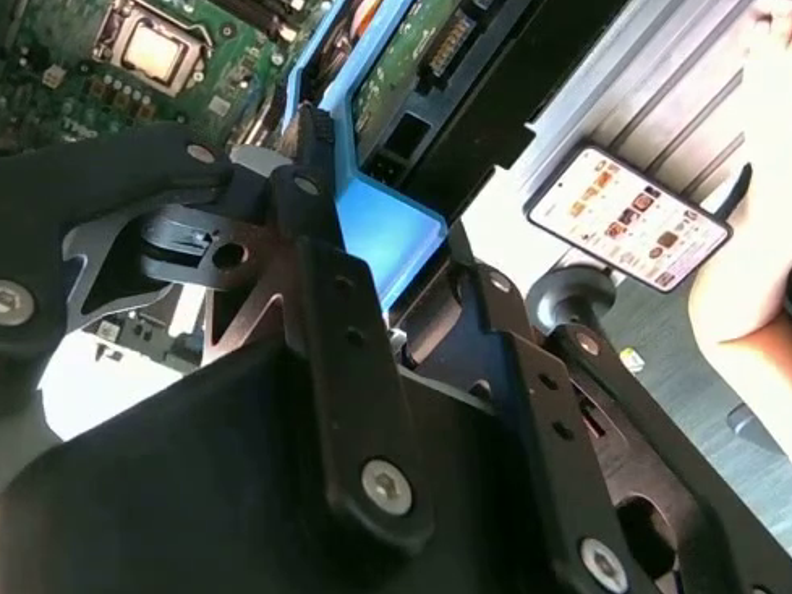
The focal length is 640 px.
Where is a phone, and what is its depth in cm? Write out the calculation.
Location: (601, 206)
Edges: (605, 262), (650, 181)
Span in the image = √((650 - 605)² + (262 - 181)²) = 93 px
Physical span ≈ 7.6 cm
Depth = focal length × physical span / span in the image = 640 × 7.6 / 93 = 52.3 cm
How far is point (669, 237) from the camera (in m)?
0.517
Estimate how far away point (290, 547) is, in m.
0.061
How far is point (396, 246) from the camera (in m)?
0.134
